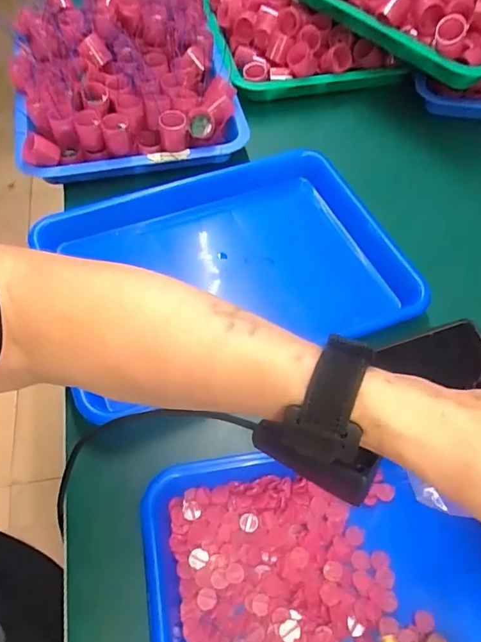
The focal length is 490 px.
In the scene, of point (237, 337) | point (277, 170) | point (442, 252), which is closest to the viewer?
point (237, 337)

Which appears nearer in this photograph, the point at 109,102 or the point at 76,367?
the point at 76,367

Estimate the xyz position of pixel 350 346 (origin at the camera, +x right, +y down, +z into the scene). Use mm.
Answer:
(49, 13, 219)

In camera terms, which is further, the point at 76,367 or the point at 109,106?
the point at 109,106

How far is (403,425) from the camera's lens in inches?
7.80

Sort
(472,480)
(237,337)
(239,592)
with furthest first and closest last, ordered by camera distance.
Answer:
1. (239,592)
2. (237,337)
3. (472,480)

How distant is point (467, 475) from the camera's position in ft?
0.617

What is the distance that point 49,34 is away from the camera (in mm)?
626

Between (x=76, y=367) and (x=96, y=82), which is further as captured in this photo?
(x=96, y=82)

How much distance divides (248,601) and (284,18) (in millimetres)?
660

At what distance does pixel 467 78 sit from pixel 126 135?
37.9 cm

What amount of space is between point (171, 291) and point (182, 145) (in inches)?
14.40

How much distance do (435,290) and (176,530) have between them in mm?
466

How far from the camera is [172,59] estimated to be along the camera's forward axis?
621 millimetres

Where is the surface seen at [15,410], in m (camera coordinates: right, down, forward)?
(-0.519, 0.214, 1.095)

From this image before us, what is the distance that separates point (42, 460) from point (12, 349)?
3.159 feet

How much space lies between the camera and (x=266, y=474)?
356mm

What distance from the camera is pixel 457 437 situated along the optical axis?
193 millimetres

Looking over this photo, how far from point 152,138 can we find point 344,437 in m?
0.473

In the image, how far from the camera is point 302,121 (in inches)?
26.53

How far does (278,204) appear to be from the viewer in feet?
1.940

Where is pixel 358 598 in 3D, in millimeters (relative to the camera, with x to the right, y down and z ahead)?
(82, 193, 314)

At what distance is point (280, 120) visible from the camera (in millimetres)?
672
